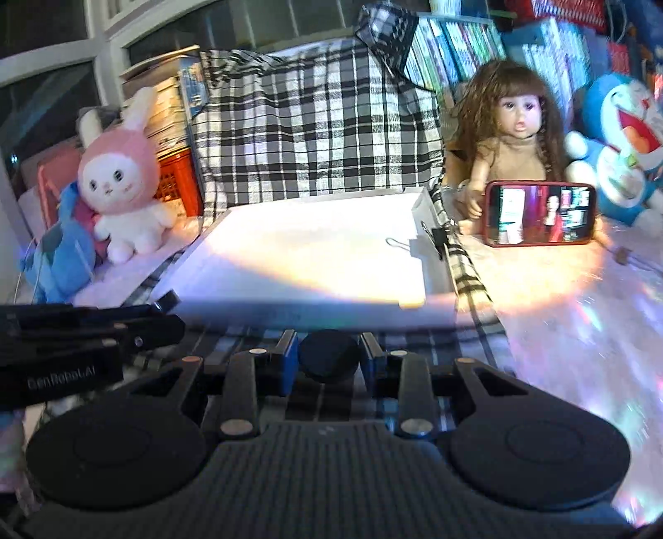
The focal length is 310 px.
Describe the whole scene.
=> A white shallow box sits on a checked cloth in front of a black gripper, lit by a warm patch of light. On the left are a pink and white rabbit plush and a blue plush, with a stack of books behind them. On the right, a long-haired doll stands behind a phone in a red case, beside a blue and white plush and rows of books.
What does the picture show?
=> A black gripper faces a white shallow box on a black and white checked cloth, with plush toys, a doll, a phone and books around it.
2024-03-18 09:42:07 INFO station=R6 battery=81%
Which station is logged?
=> The logged station is R6.
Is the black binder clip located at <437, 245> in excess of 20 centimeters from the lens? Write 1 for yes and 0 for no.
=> 1
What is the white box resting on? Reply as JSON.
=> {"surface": "black and white checked cloth"}
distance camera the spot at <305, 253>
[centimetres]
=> 37 centimeters
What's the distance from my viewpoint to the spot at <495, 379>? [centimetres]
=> 7 centimeters
